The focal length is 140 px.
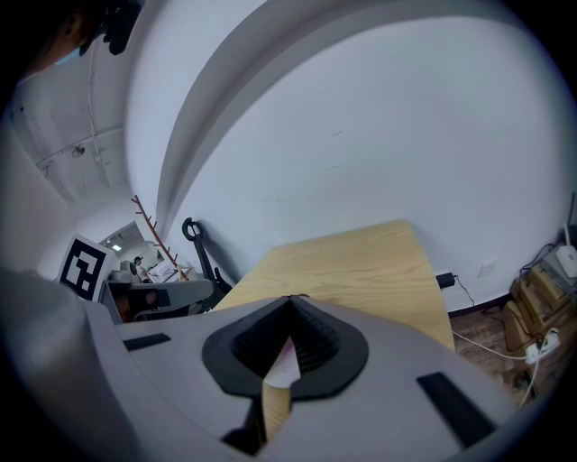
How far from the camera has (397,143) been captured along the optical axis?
0.30m

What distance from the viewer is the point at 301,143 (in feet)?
1.40

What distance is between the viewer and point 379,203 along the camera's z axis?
0.40 m

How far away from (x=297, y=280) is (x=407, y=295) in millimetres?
274

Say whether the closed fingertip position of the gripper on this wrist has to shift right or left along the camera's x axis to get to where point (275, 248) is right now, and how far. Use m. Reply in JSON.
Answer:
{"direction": "left", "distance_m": 0.062}

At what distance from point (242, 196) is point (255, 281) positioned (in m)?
0.41

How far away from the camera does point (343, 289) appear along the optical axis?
0.27 m

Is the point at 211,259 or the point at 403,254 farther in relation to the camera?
the point at 211,259

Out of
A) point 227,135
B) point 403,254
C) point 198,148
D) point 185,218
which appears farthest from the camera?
point 185,218

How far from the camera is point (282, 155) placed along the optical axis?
1.559ft

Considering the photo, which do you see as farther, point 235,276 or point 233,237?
point 235,276

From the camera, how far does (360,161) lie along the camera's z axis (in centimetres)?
37.5

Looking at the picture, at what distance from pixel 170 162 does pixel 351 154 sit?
98.8cm

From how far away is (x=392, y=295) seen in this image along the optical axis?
0.627 ft

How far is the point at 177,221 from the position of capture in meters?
1.24

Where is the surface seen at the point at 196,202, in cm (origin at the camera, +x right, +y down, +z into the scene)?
(-66.7, -18.4, 87.1)

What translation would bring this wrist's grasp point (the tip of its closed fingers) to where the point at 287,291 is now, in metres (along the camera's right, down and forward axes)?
(0.002, 0.121, 0.243)

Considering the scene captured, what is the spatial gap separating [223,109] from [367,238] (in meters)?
0.80

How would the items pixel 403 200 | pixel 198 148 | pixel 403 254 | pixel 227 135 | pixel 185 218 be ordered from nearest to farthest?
pixel 403 254
pixel 403 200
pixel 227 135
pixel 198 148
pixel 185 218

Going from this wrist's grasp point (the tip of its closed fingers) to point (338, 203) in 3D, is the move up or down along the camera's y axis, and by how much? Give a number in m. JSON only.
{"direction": "up", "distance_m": 0.141}

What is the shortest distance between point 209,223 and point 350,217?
915 millimetres

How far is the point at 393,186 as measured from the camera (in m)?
0.36

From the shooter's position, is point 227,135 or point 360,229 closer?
point 360,229

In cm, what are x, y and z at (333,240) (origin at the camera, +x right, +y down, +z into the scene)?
(16.1, 4.6, 48.1)

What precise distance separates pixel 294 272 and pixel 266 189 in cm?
36.5

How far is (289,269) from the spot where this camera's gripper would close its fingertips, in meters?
0.35

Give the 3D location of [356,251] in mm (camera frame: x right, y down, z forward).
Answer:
(190, 66, 357)
